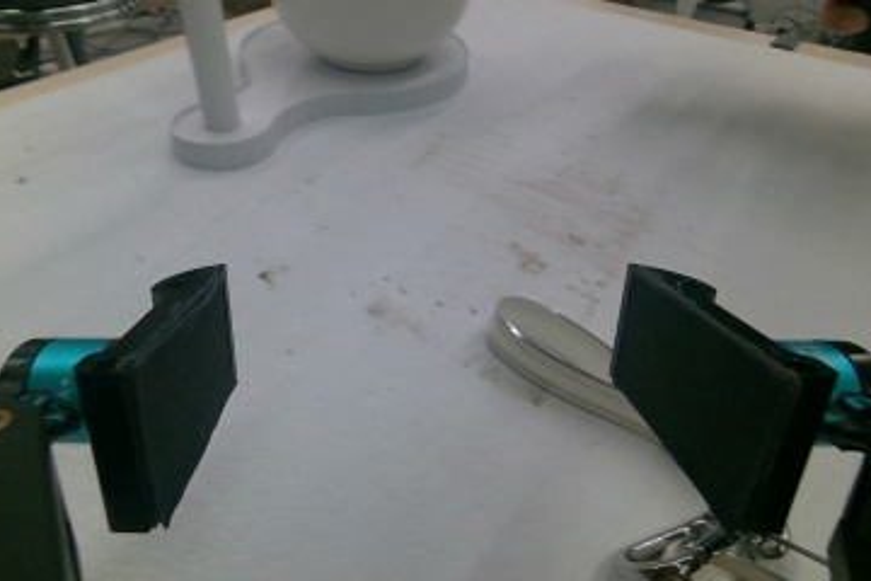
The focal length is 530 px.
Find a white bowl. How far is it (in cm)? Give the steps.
Position in the image: (368, 35)
Endpoints: (293, 36), (446, 36)
Size in pixels = 446 - 293 = 153 px
Real size ≈ 9.7 cm
Depth = focal length · real size / size in pixels = 530 · 9.7 / 153 = 33.6 cm
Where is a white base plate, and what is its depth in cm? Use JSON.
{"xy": [296, 90], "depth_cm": 32.7}
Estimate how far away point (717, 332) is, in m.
0.079
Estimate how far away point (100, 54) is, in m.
2.013
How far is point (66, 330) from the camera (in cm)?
20.0
